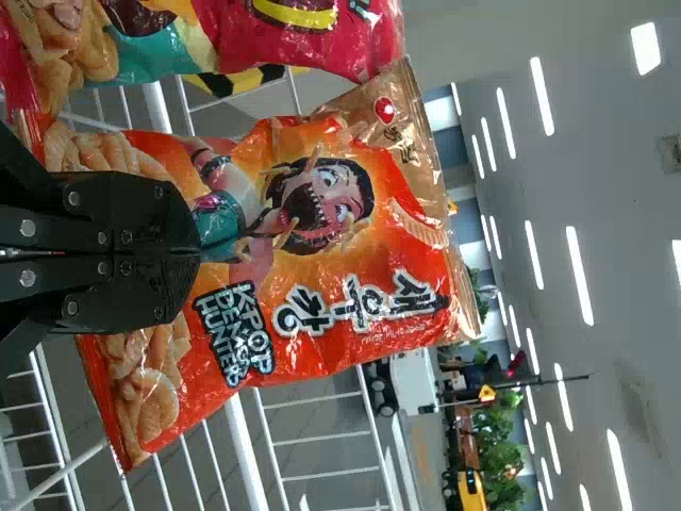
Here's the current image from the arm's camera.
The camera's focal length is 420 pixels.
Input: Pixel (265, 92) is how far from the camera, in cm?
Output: 156.8 cm.
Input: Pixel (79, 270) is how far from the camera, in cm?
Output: 11.9 cm.
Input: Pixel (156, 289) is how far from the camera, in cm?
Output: 15.3 cm.
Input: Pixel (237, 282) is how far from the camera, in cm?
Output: 21.0 cm.
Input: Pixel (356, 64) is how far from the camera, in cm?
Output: 22.5 cm.
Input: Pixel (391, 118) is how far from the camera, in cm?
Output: 22.8 cm.
